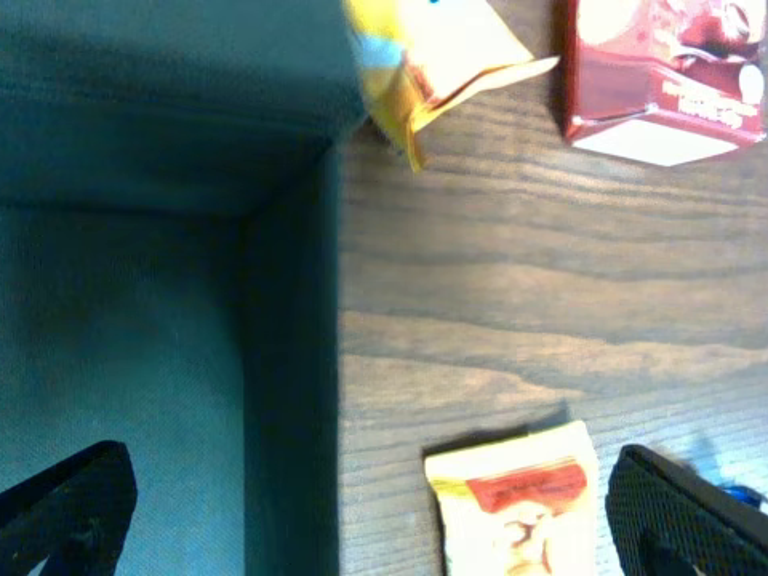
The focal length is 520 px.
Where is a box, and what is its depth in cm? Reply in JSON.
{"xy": [668, 79], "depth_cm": 17.5}
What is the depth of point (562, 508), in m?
0.174
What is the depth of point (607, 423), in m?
0.211
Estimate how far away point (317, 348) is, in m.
0.088
